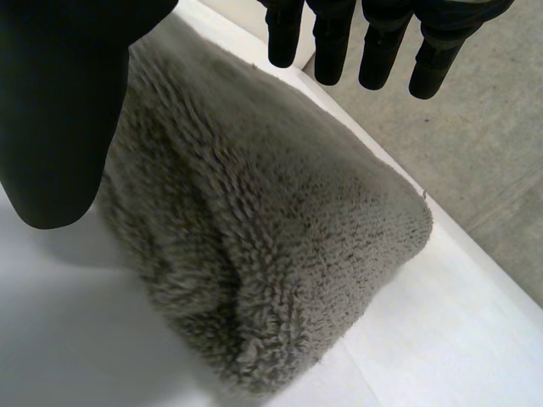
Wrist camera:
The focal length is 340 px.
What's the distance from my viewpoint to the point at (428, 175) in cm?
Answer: 66.0
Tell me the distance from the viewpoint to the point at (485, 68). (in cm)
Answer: 60.9
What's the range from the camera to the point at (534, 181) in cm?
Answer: 54.6
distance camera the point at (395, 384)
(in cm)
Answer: 15.9
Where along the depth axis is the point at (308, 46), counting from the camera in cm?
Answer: 84.7
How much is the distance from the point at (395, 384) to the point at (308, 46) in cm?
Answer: 84.1
